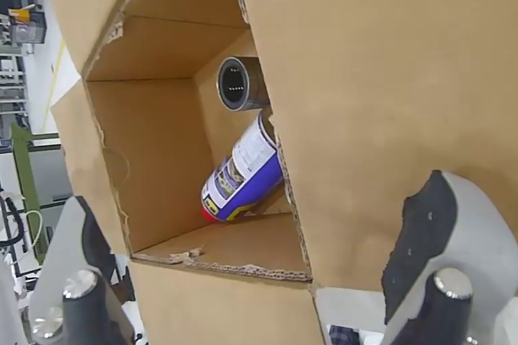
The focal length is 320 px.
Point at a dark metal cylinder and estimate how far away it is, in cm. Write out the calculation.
Pixel: (238, 85)
Opposite edges: (236, 57), (246, 110)
Apparent span = √((246 - 236)² + (110 - 57)²) = 54 px
Physical span ≈ 5.0 cm
Distance = focal length · physical span / apparent span = 320 · 5.0 / 54 = 29.6 cm
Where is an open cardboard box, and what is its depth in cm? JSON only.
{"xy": [417, 37], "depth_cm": 11.5}
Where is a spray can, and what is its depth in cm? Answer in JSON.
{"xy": [244, 171], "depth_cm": 33.9}
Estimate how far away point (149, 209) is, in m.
0.420
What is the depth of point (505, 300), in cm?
7.5
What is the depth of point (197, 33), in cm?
35.2
